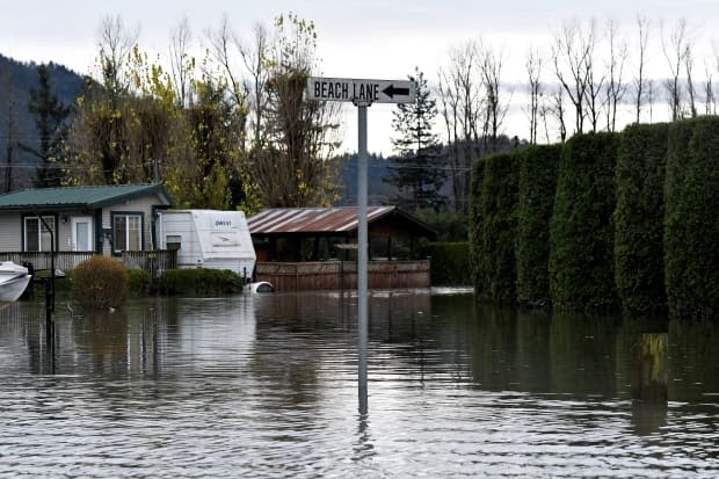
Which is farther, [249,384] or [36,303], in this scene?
[36,303]

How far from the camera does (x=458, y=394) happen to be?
14.1 m

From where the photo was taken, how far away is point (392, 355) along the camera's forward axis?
62.4ft

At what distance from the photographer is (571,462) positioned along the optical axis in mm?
9914

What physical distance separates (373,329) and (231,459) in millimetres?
14875

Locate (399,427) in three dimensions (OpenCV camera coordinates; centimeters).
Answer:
(38, 180, 1167)

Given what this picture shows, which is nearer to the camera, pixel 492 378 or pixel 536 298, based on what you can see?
pixel 492 378

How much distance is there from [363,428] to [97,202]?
1419 inches

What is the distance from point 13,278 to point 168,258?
1505 centimetres

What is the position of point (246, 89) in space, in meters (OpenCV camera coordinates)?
(-6.48, -8.58, 69.69)

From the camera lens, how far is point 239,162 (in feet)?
214

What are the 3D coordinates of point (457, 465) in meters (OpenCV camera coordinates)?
(0.79, 1.83, 9.84)

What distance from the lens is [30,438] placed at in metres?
11.2

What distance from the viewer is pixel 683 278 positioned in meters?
27.1

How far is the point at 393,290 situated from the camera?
4881cm

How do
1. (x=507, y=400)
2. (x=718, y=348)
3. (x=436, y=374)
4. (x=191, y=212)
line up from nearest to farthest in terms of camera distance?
(x=507, y=400) < (x=436, y=374) < (x=718, y=348) < (x=191, y=212)

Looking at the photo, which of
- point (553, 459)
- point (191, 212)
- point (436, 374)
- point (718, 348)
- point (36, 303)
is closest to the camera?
point (553, 459)

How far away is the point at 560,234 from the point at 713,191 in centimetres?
548

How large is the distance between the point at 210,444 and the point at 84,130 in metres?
53.2

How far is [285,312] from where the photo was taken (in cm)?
3170

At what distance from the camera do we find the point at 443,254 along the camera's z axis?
199ft

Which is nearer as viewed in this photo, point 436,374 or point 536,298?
point 436,374

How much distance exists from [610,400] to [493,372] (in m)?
3.15
